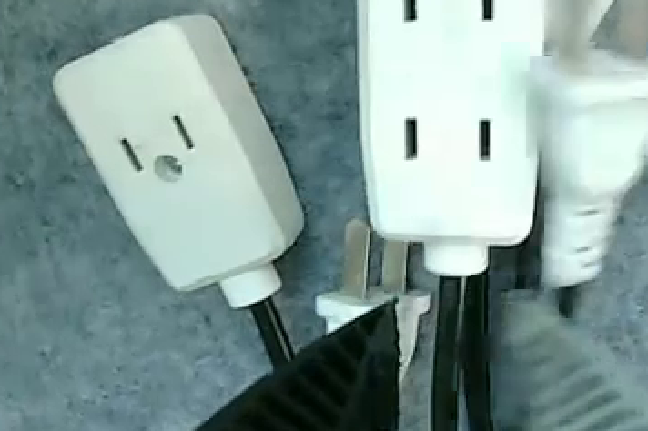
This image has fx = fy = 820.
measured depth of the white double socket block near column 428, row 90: 0.13 meters
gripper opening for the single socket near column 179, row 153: 0.03 meters
